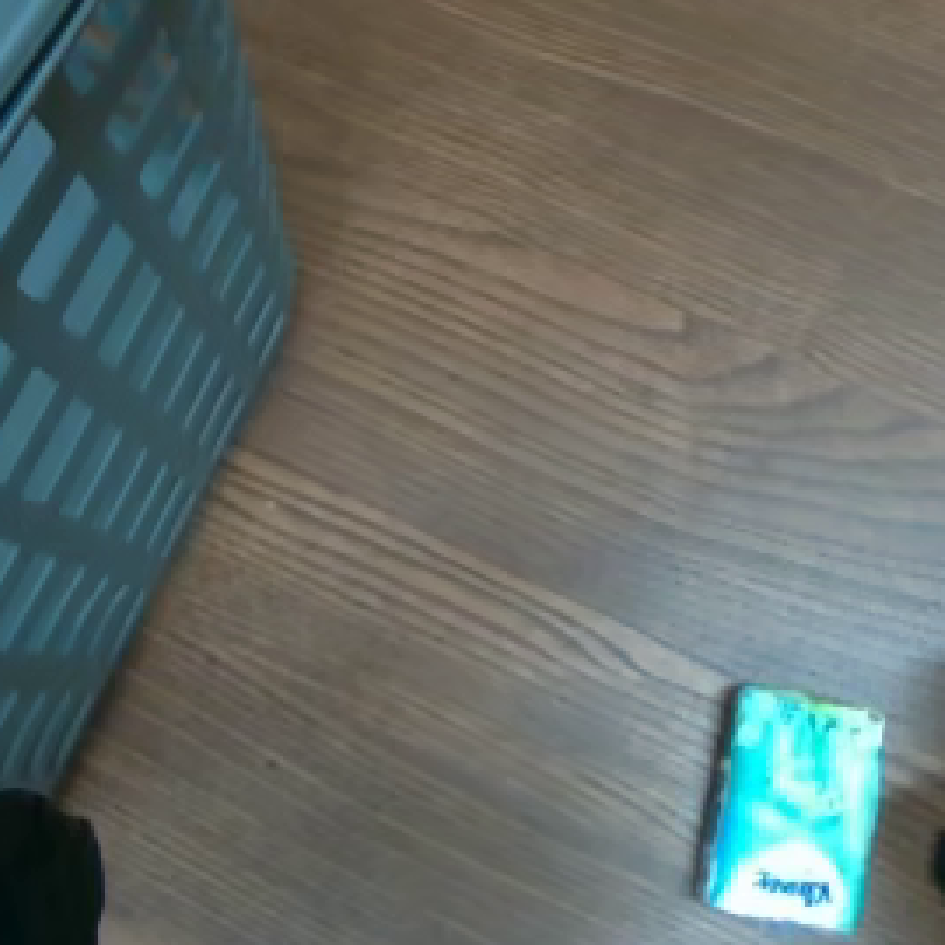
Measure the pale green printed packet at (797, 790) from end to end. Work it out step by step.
Real size ≈ 7.3 cm
Opposite edges: (779, 917), (811, 699)
Apparent size = √((811 − 779)² + (917 − 699)²) = 220 px
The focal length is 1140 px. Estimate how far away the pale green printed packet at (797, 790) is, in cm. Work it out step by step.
Depth = focal length × real size / apparent size = 1140 × 7.3 / 220 = 37.8 cm
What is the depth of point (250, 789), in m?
0.41
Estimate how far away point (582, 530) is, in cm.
43.2
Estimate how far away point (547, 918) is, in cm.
39.9
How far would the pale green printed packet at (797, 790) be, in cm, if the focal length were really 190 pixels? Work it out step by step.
Depth = focal length × real size / apparent size = 190 × 7.3 / 220 = 6.3 cm
